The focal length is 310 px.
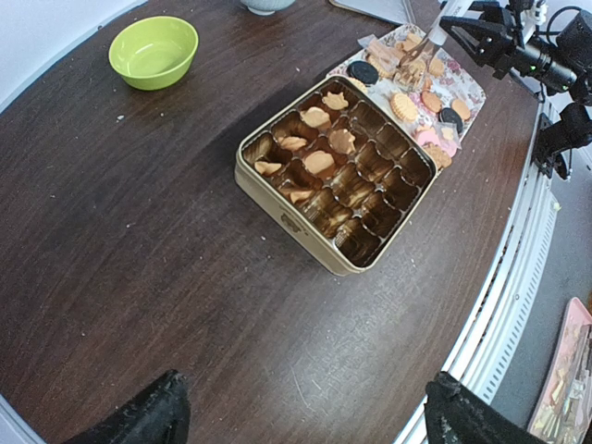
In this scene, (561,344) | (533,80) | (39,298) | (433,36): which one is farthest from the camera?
(533,80)

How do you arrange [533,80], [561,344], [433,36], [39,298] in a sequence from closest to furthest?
1. [39,298]
2. [433,36]
3. [561,344]
4. [533,80]

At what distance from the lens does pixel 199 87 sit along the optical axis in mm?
362

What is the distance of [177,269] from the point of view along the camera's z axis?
12.16 inches

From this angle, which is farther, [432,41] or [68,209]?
[432,41]

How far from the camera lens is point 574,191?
1.821ft

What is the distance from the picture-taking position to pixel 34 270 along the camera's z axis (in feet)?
0.854

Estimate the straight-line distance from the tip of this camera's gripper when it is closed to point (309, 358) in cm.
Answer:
24.7

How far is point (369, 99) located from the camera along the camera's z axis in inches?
14.05

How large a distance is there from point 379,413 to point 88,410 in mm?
339

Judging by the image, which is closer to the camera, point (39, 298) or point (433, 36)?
point (39, 298)

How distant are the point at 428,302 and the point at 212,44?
46.7cm

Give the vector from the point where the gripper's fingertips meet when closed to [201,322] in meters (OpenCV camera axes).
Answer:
(-0.108, 0.042, 0.210)

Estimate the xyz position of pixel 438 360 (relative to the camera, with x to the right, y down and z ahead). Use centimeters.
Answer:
(18.0, 17.1, 36.4)

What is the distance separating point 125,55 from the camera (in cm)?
31.5

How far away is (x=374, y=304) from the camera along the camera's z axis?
35.8 centimetres

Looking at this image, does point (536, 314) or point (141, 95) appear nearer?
point (141, 95)

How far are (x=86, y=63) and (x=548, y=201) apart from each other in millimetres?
859

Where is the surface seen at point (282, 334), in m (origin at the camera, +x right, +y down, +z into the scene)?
(-0.023, 0.111, 0.323)

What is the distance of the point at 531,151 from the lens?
0.530m

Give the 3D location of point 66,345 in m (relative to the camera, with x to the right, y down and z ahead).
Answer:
(-0.258, 0.123, 0.254)

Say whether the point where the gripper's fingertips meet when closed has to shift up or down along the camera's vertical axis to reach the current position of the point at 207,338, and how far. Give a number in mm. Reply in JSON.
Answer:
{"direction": "down", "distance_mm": 58}

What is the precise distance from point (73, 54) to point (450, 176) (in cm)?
60.6

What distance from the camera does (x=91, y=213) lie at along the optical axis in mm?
294

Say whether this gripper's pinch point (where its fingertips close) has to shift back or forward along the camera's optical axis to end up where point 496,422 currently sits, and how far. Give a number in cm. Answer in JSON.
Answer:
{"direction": "back", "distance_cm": 3.5}

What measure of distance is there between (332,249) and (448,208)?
0.226m

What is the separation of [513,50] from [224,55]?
1.250 feet
